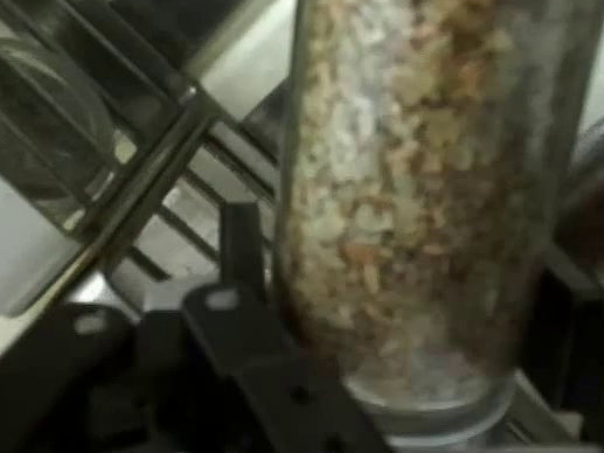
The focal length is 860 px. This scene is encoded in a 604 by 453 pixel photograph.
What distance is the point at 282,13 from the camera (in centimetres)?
20.7

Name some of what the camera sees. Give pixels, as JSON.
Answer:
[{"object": "glass spice jar", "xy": [429, 138]}]

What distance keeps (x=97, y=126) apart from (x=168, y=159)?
0.71 inches

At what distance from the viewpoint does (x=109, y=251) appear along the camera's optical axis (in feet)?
0.510

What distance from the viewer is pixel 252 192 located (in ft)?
0.712

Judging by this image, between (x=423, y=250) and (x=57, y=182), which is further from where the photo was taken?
(x=57, y=182)

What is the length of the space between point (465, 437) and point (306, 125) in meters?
0.057

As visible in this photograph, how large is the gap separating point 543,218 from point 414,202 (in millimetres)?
22

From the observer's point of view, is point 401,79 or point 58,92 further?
point 58,92

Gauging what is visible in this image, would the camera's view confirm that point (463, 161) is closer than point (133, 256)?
Yes

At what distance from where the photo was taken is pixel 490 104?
0.118 metres

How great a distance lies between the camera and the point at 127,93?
20.6cm

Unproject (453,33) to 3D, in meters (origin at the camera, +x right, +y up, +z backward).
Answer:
(0.019, 0.025, -0.112)

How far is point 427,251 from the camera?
5.05 inches

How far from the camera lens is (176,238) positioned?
7.13 inches

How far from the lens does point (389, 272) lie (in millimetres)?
131

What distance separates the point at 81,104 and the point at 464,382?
0.340ft

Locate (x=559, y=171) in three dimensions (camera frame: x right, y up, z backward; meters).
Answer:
(0.037, 0.008, -0.130)
